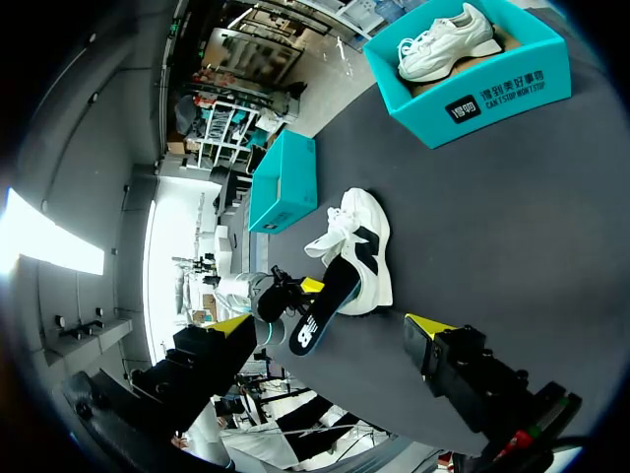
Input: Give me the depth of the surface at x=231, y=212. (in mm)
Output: I'd say 3627 millimeters.
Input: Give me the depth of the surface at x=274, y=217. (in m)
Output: The camera is 0.74 meters from the surface at x=274, y=217.
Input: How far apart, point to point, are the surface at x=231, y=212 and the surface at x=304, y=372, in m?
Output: approx 3.62 meters
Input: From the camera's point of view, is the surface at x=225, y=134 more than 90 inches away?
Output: yes
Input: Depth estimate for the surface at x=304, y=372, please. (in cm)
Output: Depth: 68 centimeters.
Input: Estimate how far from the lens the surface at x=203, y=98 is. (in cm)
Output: It's roughly 215 centimeters from the lens.
